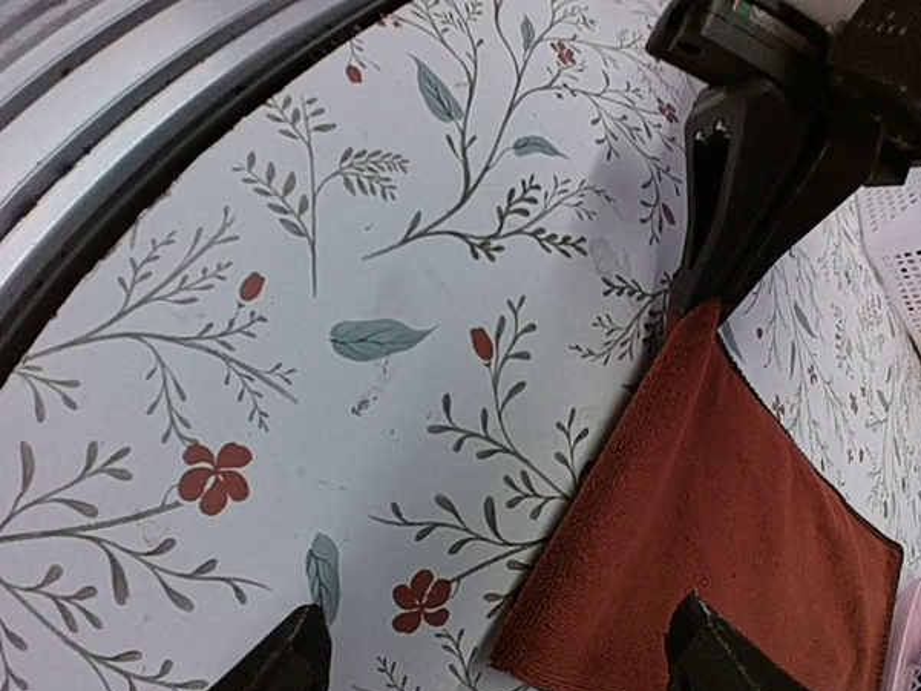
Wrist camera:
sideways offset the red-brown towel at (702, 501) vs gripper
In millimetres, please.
79 mm to the right
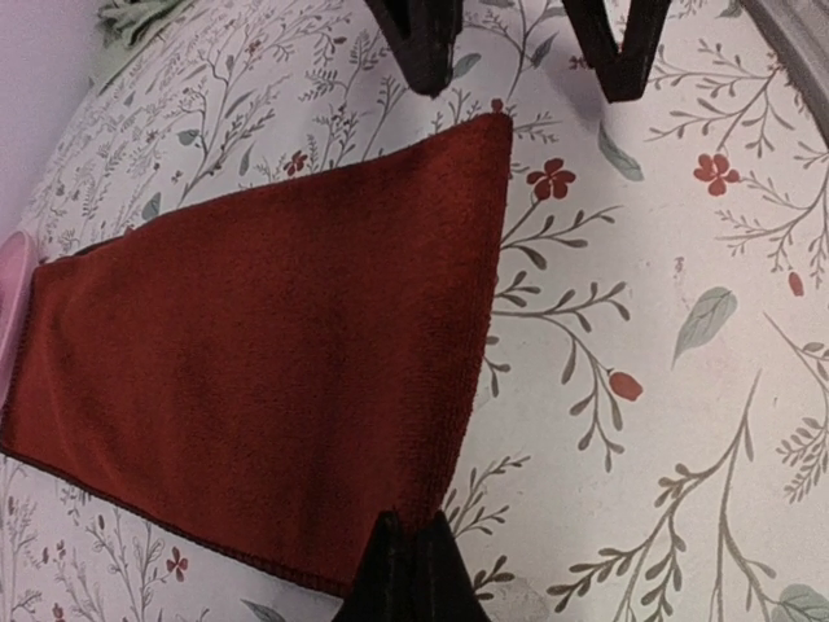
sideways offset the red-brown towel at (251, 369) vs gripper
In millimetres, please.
58 mm to the left
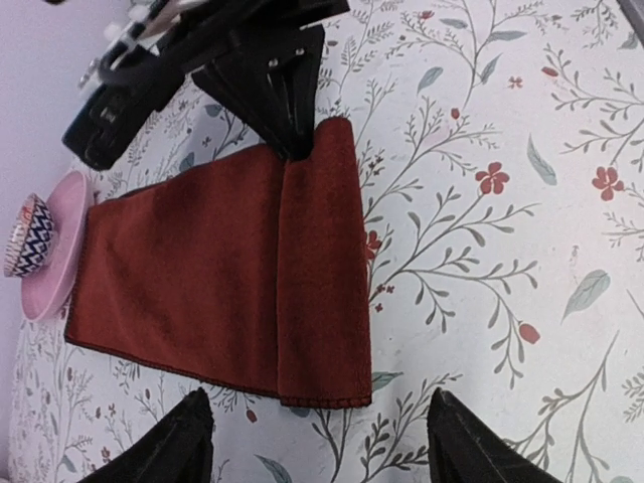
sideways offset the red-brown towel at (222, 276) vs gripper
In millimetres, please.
58 mm to the left
